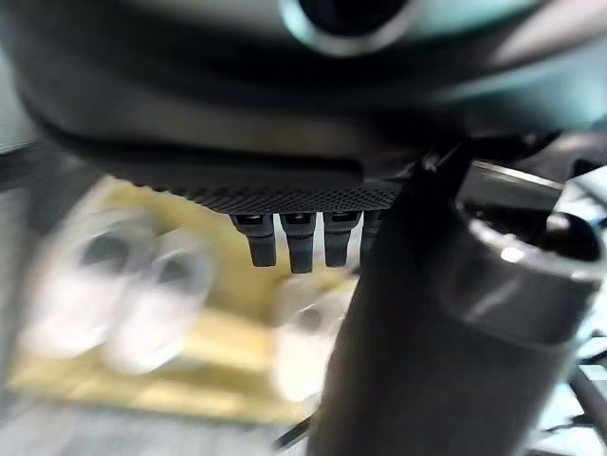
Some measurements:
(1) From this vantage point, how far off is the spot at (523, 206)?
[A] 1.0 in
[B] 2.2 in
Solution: B
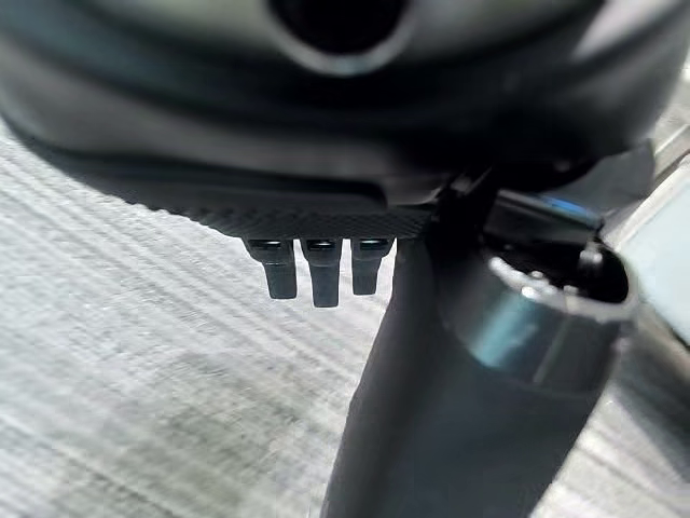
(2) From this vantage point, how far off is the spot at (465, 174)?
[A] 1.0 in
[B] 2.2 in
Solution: B
